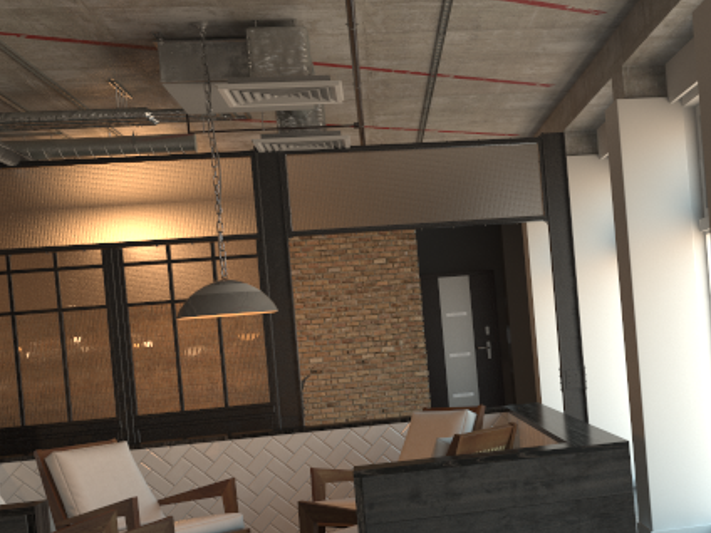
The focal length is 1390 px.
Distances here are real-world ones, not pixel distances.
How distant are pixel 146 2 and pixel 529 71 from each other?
3.05m

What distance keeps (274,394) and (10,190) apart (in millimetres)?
2349

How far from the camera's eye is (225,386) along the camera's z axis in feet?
37.2

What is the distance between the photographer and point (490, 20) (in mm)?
8089

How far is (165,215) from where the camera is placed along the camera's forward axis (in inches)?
408

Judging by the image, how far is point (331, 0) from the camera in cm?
754

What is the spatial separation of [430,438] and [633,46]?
2.67 m

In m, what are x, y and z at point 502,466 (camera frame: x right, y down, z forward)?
(0.61, 0.86, 6.05)

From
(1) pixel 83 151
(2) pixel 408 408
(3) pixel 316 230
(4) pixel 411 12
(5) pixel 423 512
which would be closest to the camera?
(5) pixel 423 512

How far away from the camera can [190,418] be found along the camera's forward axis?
11305mm

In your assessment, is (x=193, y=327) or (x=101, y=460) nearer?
(x=101, y=460)

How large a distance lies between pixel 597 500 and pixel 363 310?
9.09 meters

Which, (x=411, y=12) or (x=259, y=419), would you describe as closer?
(x=411, y=12)

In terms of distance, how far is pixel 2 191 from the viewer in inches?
409

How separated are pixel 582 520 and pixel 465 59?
13.2 feet

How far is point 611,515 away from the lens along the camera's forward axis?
6027mm

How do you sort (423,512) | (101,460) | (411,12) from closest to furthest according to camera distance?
(423,512) → (411,12) → (101,460)

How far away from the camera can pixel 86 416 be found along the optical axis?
447 inches

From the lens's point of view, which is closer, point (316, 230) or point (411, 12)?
point (411, 12)

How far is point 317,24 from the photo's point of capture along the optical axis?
26.5 ft

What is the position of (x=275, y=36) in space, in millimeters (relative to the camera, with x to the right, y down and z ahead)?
(-379, -1216, 7921)

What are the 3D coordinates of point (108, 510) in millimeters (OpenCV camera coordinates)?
(-1245, 1311, 8146)

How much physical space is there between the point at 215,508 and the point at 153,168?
2411mm
